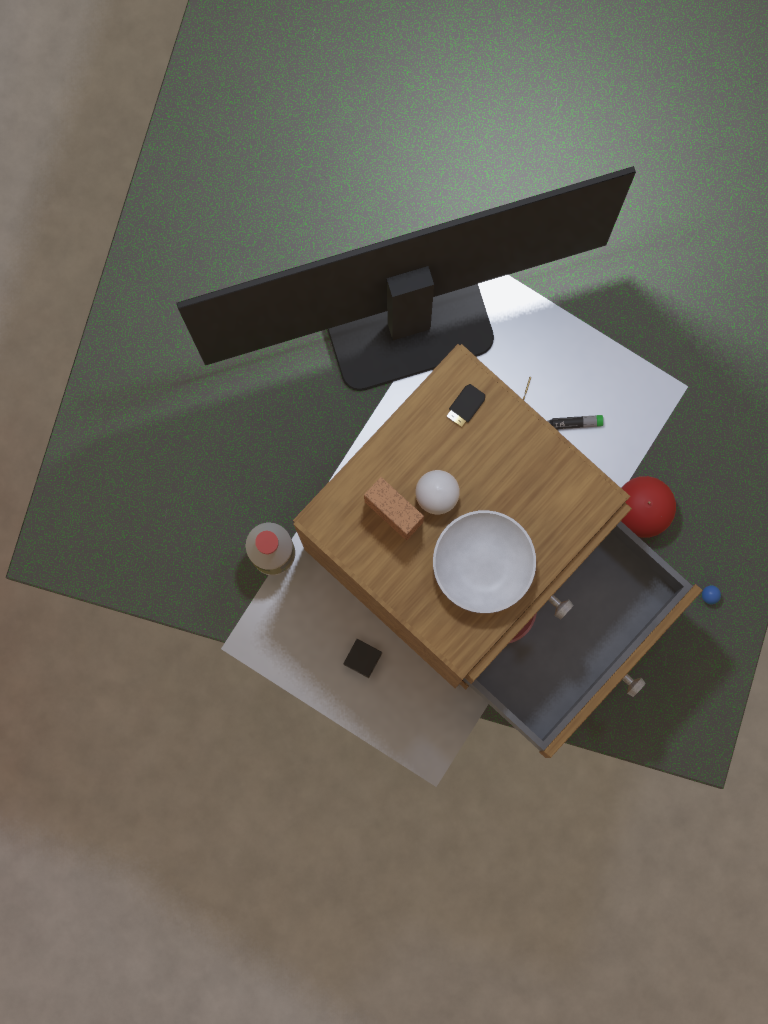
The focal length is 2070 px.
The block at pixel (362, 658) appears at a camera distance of 9.2 ft.
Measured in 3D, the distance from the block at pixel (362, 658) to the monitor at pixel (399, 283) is 1.7 ft.
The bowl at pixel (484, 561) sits 8.3 ft from the camera.
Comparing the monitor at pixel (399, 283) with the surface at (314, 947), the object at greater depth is the surface at (314, 947).
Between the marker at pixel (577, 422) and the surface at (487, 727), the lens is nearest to the marker at pixel (577, 422).
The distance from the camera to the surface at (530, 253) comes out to 8.9 ft.
